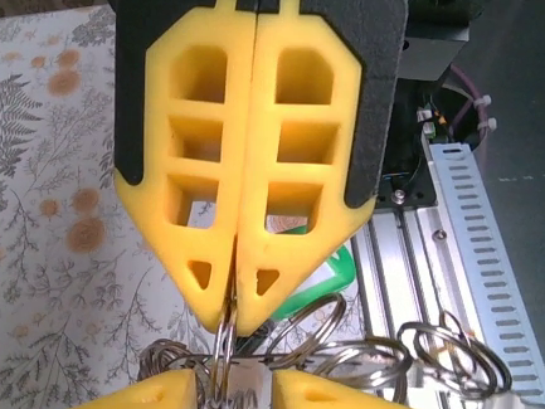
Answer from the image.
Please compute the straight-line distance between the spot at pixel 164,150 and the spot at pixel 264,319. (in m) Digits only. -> 0.039
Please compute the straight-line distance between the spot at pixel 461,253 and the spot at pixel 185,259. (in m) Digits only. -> 0.399
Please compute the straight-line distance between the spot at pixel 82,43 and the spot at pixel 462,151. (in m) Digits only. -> 0.469
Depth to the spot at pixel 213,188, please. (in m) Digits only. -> 0.098
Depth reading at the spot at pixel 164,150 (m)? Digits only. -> 0.093
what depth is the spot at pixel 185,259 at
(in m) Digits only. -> 0.096
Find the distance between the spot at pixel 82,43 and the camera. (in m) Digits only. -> 0.609
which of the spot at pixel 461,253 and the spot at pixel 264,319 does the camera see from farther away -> spot at pixel 461,253
